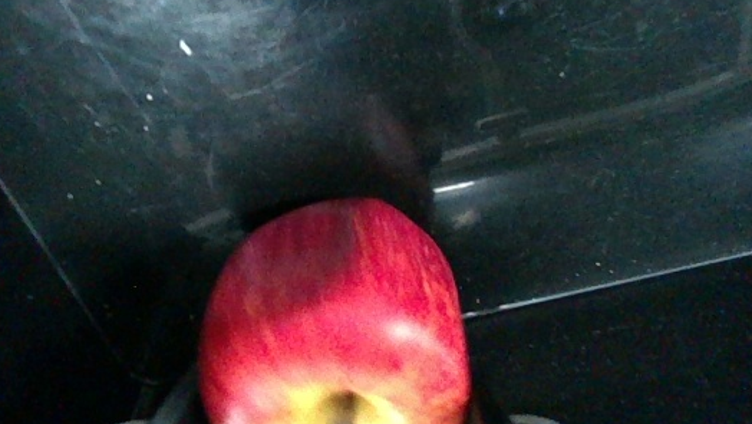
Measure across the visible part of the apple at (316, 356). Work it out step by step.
Physical span ≈ 6.2 cm
Endpoints: (199, 378), (463, 330)
Span in the image = √((463 - 199)² + (378 - 330)²) = 268 px
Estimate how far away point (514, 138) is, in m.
0.163
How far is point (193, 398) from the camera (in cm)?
13.4
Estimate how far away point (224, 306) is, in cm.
12.9
